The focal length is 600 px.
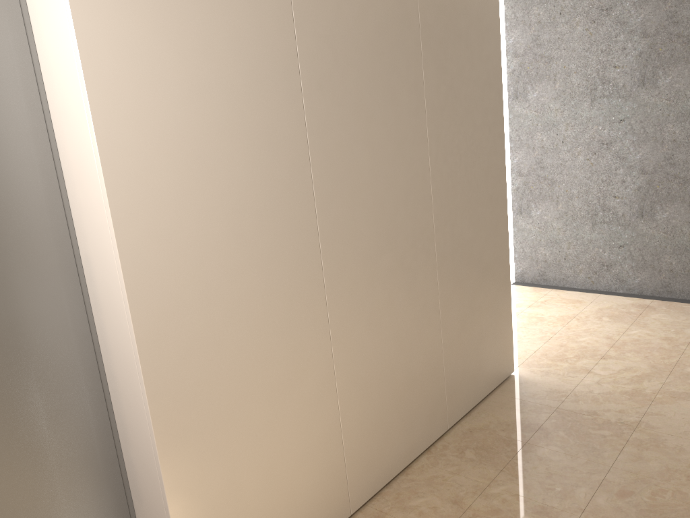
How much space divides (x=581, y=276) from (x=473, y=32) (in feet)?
9.30

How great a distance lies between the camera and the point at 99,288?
1.76 metres

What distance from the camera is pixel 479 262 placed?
10.6 feet

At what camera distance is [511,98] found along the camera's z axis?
5.14 metres

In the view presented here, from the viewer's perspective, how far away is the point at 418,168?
2724 mm

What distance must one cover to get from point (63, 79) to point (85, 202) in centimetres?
33

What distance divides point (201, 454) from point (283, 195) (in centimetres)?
90

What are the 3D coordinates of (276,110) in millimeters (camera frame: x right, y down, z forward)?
(-234, -505, 2040)

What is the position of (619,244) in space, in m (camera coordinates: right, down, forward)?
(2.23, -0.12, 4.86)

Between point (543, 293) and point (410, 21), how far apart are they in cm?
318

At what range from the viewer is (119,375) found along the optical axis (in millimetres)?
1813

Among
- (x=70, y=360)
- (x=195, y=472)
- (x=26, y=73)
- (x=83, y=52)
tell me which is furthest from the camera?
(x=195, y=472)

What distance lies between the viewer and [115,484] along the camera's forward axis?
6.29 feet

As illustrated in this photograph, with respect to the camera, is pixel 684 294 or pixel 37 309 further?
pixel 684 294

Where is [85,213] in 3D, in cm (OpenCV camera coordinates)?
(-74, -13, 170)

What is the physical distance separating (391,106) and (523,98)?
9.65 ft

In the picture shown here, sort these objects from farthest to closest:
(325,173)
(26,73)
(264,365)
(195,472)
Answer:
(325,173)
(264,365)
(195,472)
(26,73)

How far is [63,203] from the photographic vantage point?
173 centimetres

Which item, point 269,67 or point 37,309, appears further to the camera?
point 269,67

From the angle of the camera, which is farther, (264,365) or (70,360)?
(264,365)

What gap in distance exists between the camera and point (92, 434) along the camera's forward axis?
6.03 feet

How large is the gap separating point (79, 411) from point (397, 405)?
1.42 m

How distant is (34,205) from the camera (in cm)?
166
